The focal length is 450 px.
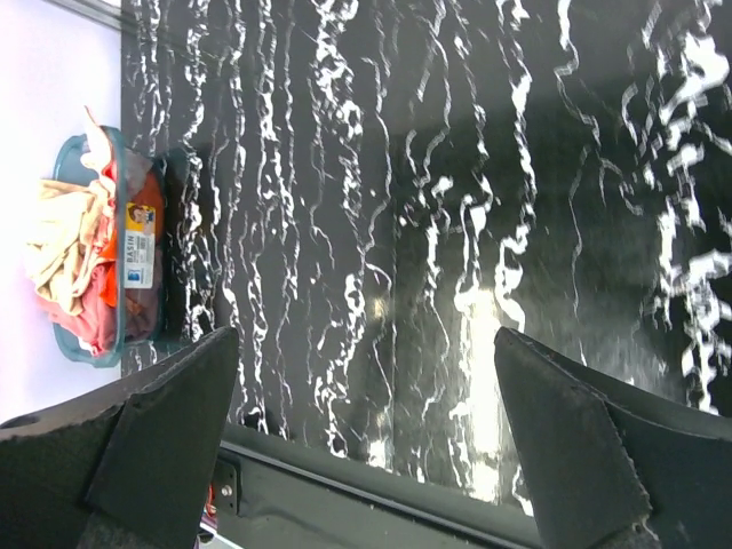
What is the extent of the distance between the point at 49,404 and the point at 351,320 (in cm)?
64.1

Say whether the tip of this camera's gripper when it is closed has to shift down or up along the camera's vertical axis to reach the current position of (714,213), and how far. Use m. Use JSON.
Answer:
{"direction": "up", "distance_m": 0.064}

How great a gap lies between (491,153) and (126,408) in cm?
37.3

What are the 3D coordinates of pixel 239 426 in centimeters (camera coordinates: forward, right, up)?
(60.5, -17.7, -19.9)

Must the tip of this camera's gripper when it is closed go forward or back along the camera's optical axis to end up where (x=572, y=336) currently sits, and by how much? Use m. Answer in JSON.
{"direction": "forward", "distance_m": 0.207}

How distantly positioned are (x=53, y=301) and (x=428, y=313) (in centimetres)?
62.5

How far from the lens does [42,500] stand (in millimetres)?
61

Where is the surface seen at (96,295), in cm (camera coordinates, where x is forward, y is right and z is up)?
(63.8, -39.4, -2.3)

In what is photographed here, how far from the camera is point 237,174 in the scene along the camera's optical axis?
0.604 metres

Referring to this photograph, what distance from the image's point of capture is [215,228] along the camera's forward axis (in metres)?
0.634

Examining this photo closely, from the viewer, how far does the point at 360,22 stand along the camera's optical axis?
480mm

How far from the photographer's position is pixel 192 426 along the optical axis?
0.111m

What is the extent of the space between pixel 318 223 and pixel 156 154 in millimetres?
386

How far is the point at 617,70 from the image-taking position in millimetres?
337

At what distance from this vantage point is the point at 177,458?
102 mm

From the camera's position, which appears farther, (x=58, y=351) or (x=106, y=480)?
(x=58, y=351)

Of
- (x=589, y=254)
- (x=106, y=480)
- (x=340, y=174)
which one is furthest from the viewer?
(x=340, y=174)

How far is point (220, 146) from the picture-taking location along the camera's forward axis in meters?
0.626

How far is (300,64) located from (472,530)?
21.05 inches

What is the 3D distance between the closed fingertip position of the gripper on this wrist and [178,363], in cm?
6.0

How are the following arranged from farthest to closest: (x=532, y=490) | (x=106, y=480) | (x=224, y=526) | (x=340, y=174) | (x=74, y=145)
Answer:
(x=74, y=145), (x=224, y=526), (x=340, y=174), (x=532, y=490), (x=106, y=480)

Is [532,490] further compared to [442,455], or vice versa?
[442,455]

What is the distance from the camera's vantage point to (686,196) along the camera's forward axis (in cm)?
31.1

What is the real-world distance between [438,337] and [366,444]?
0.486 ft

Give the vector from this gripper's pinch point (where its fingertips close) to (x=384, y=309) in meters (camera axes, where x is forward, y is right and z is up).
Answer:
(0.314, 0.016, -0.012)

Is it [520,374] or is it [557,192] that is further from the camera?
[557,192]

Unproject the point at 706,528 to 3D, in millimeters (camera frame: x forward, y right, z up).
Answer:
(60, 46, -34)
